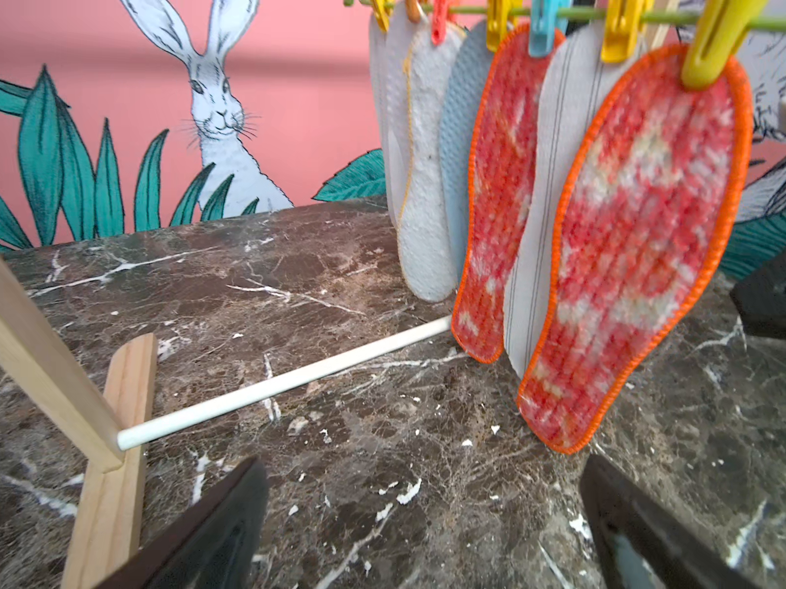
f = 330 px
> Reading the photo right to left like a line of Arabic text, do you come to the yellow clip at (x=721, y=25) before or after the photo's centre?
before
> If the yellow clip were pushed directly toward the centre of the photo, which way would it move in the image, left or right?
left
